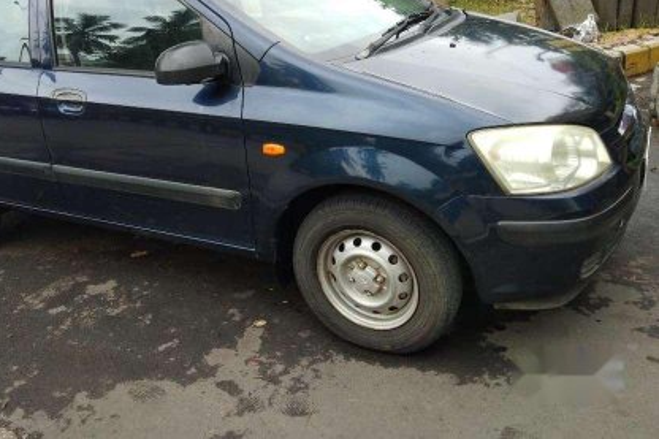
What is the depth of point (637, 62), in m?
6.031
